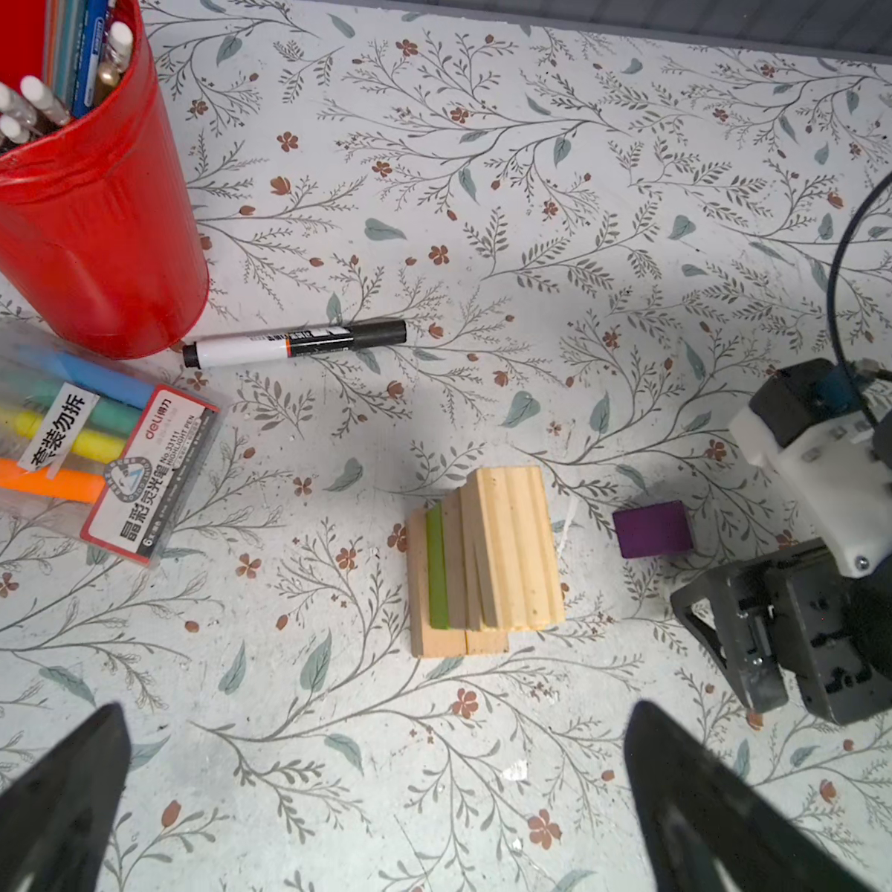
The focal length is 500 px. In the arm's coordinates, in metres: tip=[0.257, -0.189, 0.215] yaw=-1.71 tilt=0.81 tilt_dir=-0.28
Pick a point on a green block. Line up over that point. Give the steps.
Green block: pixel (437, 568)
Spot straight below the gripper: (318, 668)
Offset right in the image ≈ 0.058 m
Offset up in the image ≈ 0.048 m
Image right, in the arm's axes = (cos(yaw), sin(yaw)) = (cos(-1.71), sin(-1.71)) = (-0.139, -0.990)
Image up, in the arm's axes = (-sin(yaw), cos(yaw)) = (0.990, -0.139)
Move = offset right · image right + offset up · image up = 0.058 · (-0.139, -0.990) + 0.048 · (0.990, -0.139) = (0.039, -0.064) m
New position = tip + move = (0.257, -0.189) + (0.039, -0.064) = (0.296, -0.253) m
Distance to move = √(0.039² + (-0.064)²) = 0.075 m
Lined up already (within 0.02 m)? 0.075 ≥ 0.02, so no
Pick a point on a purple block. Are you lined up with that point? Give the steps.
Purple block: pixel (650, 528)
Spot straight below the gripper: (318, 668)
Offset right in the image ≈ 0.211 m
Offset up in the image ≈ 0.076 m
Image right, in the arm's axes = (cos(yaw), sin(yaw)) = (cos(-1.71), sin(-1.71)) = (-0.139, -0.990)
Image up, in the arm's axes = (-sin(yaw), cos(yaw)) = (0.990, -0.139)
Move = offset right · image right + offset up · image up = 0.211 · (-0.139, -0.990) + 0.076 · (0.990, -0.139) = (0.046, -0.219) m
New position = tip + move = (0.257, -0.189) + (0.046, -0.219) = (0.303, -0.408) m
Distance to move = √(0.046² + (-0.219)²) = 0.224 m
Lined up (within 0.02 m)? 0.224 ≥ 0.02, so no
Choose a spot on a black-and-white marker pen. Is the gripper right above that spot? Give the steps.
Black-and-white marker pen: pixel (234, 348)
Spot straight below the gripper: (318, 668)
Offset right in the image ≈ -0.059 m
Offset up in the image ≈ 0.178 m
Image right, in the arm's axes = (cos(yaw), sin(yaw)) = (cos(-1.71), sin(-1.71)) = (-0.139, -0.990)
Image up, in the arm's axes = (-sin(yaw), cos(yaw)) = (0.990, -0.139)
Move = offset right · image right + offset up · image up = -0.059 · (-0.139, -0.990) + 0.178 · (0.990, -0.139) = (0.184, 0.034) m
New position = tip + move = (0.257, -0.189) + (0.184, 0.034) = (0.441, -0.155) m
Distance to move = √(0.184² + 0.034²) = 0.187 m
Lined up (within 0.02 m)? 0.187 ≥ 0.02, so no
